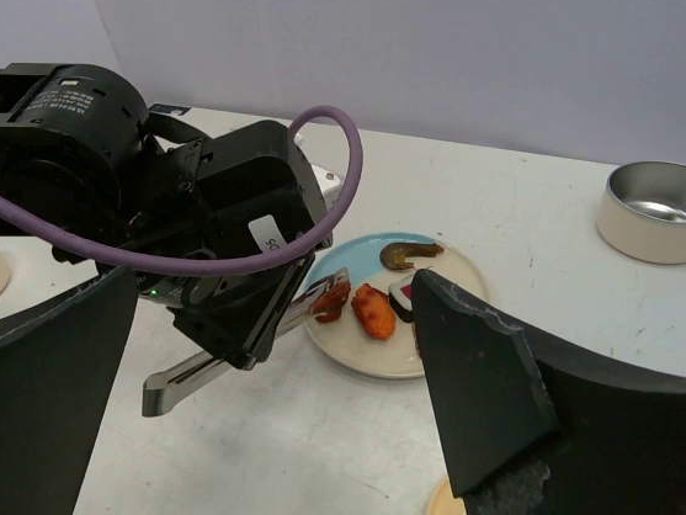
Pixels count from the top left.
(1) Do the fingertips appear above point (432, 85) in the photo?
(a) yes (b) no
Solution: (b)
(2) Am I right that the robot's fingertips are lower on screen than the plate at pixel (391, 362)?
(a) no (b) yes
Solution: (a)
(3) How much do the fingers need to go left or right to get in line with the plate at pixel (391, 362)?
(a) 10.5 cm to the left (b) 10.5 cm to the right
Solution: (b)
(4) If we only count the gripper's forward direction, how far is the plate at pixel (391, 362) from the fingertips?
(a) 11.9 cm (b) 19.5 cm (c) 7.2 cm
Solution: (a)
